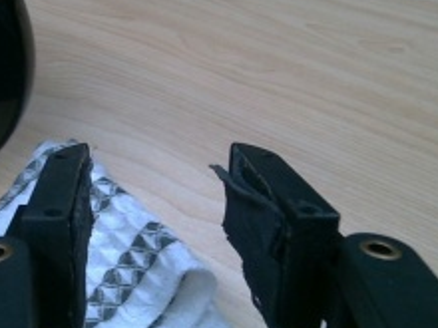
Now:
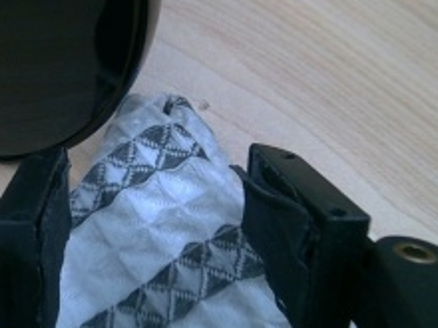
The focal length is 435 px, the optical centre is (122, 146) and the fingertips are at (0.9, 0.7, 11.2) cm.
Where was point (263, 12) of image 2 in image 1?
[128, 91]
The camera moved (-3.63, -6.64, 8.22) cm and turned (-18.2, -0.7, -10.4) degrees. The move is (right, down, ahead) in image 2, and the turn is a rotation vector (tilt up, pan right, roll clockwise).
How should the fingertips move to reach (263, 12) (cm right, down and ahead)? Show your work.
In image 1: (128, 91)
Lens distortion: small
With the camera's turn undone = (128, 91) rotated by (18.2, 0.7, 10.4) degrees = (158, -57)
Shift in x = 158 − 263 = -105 px
Pixels from centre = 158 − 122 = 36 px
Depth = (focal length × move right − pixels from centre × move ahead) / shift = (435 × (-3.63) − 36 × 8.22) / (-105) = (-1579.05 − 295.92) / (-105) = -1874.97 / (-105) = 17.9 cm
Right of the camera = (x − centre x) × depth / focal length = (263 − 122) × 17.9 / 435 = 5.8 cm
Down from the camera = (y − centre y) × depth / focal length = (12 − 146) × 17.9 / 435 = -5.5 cm
Offset = (right, down, depth) − fingertips = (5.8, -5.5, 17.9) − (0.9, 0.7, 11.2) = (4.9, -6.2, 6.7) cm
Between the fingers? no
